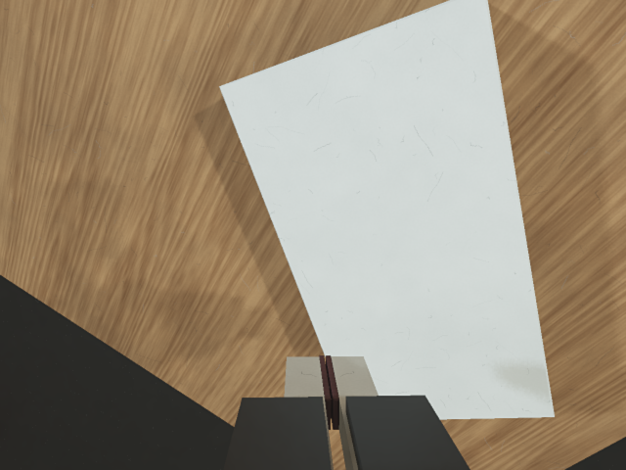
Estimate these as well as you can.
How far off is point <512, 296> from the hand's fingertips in m? Roughly is fine. Number only. -> 0.11
how much to nudge the hand left or right for the box seen at <404, 209>
Answer in m. Roughly is fine. Number only. Use signs: + is right. -> +0.04
What planar move lines the claw up with point <57, 23>, no forward motion in m? Roughly is fine. Number only. Count right and down as positive. -> -0.16, -0.17
Shift needed to aim at point <220, 268>, excluding any forward motion in m? Roughly is fine. Number only. Positive means right and down. -> -0.07, +0.00
